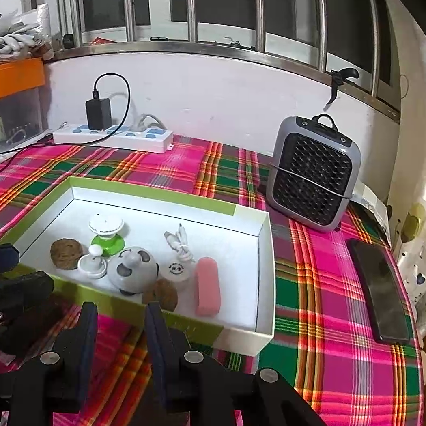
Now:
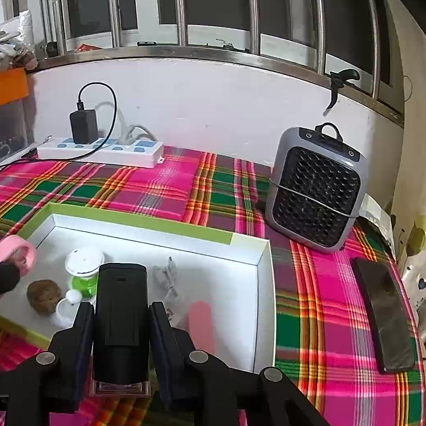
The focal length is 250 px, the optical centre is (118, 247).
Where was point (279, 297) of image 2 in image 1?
[278, 264]
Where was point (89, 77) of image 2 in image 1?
[104, 68]
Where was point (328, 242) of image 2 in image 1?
[323, 220]
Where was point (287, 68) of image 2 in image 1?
[290, 65]
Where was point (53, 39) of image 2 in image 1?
[69, 32]
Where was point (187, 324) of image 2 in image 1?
[196, 279]
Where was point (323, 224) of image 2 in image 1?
[318, 203]
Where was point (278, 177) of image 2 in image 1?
[277, 160]
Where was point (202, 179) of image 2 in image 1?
[208, 164]
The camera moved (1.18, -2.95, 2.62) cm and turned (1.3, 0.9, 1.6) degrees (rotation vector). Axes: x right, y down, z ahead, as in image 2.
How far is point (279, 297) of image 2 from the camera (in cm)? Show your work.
In image 1: (278, 264)
Lens distortion: too large to triangulate
Depth by eye: about 20.0 cm
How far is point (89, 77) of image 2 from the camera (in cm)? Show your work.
In image 1: (104, 68)
Lens distortion: too large to triangulate
Depth by eye: about 45.6 cm
